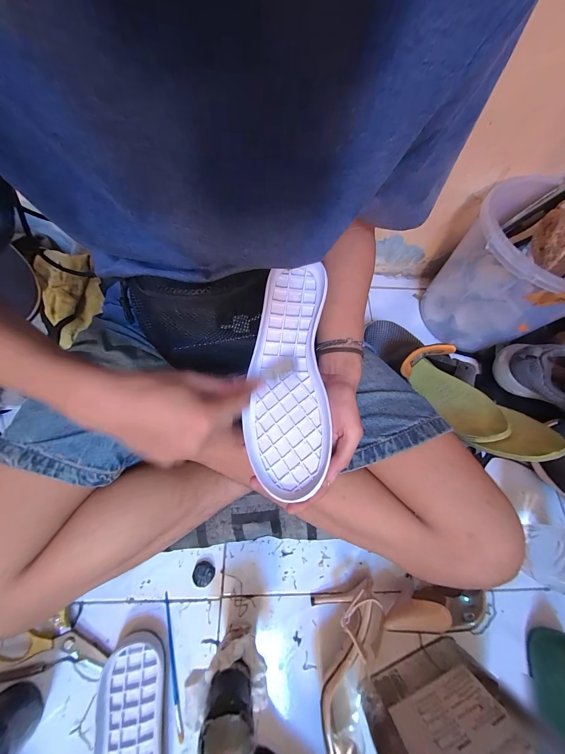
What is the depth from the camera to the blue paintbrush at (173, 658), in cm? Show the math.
Opposite edges: (165, 595), (181, 744)
Real span across the view ≈ 20.8 cm
Apparent span = sqrt((181 - 165)^2 + (744 - 595)^2) = 150 px
Focal length ≈ 260 px
Distance from the camera = focal length * real span / apparent span = 260 * 20.8 / 150 = 36.1 cm
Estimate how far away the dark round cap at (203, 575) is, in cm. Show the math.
Opposite edges: (203, 559), (203, 588)
Real span across the view ≈ 4.4 cm
Apparent span = 588 - 559 = 29 px
Distance from the camera = focal length * real span / apparent span = 260 * 4.4 / 29 = 39.4 cm
